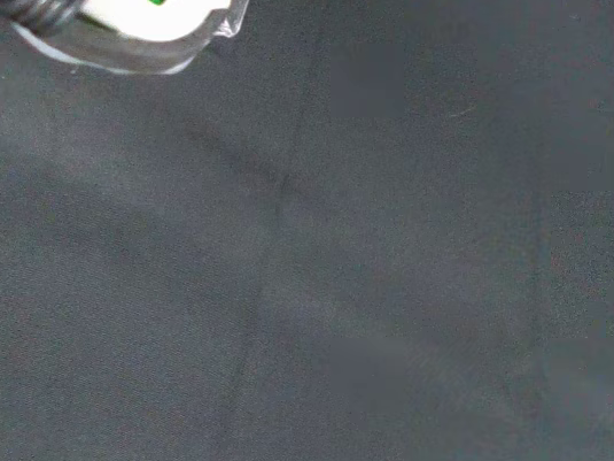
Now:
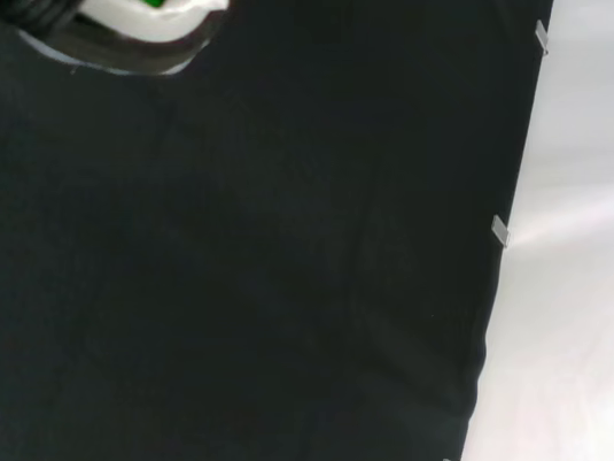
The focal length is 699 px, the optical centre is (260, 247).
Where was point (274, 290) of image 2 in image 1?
[444, 356]
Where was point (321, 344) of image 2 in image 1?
[519, 414]
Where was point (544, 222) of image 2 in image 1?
out of view
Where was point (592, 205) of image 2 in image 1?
out of view
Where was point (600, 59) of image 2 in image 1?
out of view
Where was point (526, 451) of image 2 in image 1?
out of view
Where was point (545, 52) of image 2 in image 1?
out of view
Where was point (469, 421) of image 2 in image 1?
out of view
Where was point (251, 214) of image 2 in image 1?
[397, 275]
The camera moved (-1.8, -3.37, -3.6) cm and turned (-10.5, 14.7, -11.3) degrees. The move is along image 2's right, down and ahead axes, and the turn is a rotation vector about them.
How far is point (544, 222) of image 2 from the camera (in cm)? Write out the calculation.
Match in image 1: out of view, so can't triangulate
Depth by eye ≈ 76.8 cm
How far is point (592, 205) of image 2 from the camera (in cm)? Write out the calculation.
Match in image 1: out of view, so can't triangulate
Depth by eye ≈ 75.2 cm
